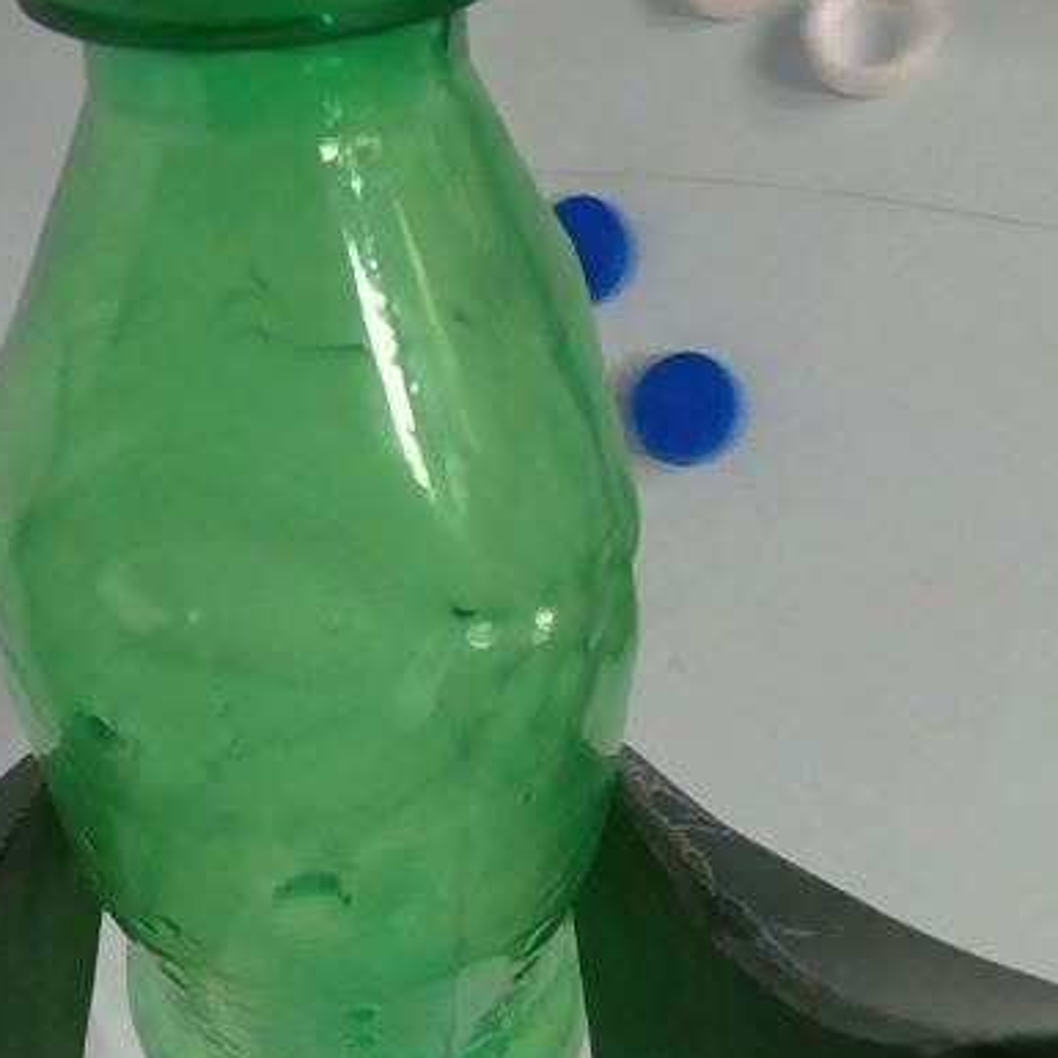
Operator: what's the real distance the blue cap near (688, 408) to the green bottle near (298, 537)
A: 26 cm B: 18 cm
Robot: A
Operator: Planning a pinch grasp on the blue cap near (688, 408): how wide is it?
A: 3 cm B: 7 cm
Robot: A
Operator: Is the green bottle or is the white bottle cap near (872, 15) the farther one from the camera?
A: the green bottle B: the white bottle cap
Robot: B
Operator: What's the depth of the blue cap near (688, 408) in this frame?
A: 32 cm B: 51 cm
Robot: A
